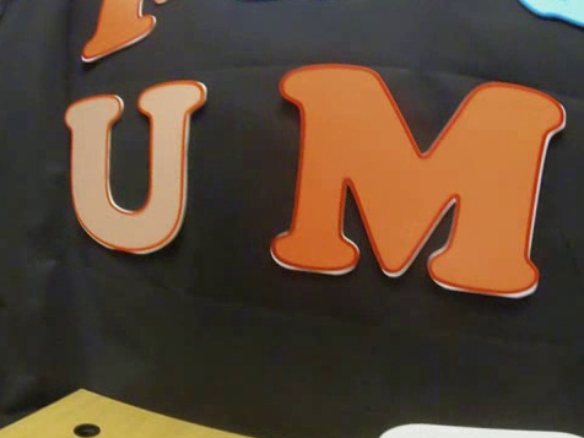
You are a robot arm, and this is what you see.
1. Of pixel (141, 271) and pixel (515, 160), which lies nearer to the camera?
Pixel (515, 160).
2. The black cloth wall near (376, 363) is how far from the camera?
0.480 m.
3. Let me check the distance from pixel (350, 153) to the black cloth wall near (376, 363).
0.308 m.
